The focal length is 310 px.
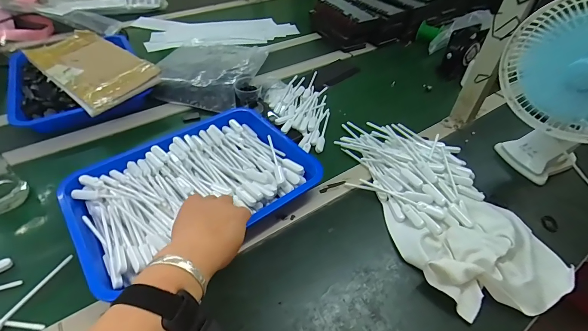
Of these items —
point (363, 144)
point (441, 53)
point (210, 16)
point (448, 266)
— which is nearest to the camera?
point (448, 266)

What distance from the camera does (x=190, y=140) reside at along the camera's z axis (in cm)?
57.8

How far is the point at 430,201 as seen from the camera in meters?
0.504

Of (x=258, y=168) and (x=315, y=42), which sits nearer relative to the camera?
(x=258, y=168)

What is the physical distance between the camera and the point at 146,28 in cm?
102.9

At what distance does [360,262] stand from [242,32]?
2.811 feet

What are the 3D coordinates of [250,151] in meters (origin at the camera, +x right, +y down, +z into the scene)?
(-0.080, -0.026, 0.580)

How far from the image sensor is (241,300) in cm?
41.1

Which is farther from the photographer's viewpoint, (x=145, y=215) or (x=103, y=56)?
(x=103, y=56)

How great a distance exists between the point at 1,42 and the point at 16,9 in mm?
116

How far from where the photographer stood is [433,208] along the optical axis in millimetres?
495

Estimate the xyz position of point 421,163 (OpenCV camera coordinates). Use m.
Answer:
(0.227, -0.004, 0.555)

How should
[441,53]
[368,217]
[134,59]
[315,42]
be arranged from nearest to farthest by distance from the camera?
[368,217] < [134,59] < [441,53] < [315,42]

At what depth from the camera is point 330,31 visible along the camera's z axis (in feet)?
3.222

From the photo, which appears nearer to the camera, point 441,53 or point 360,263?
point 360,263

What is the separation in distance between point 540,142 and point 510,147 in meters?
0.050

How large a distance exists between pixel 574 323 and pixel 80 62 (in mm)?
1687

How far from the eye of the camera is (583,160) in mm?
616

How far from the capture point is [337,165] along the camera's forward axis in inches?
23.77

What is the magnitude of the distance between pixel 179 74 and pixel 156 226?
0.445 m

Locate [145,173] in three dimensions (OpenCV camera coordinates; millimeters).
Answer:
(-252, 14, 529)

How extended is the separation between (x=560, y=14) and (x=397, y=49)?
1.903ft

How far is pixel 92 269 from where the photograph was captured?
0.395 m
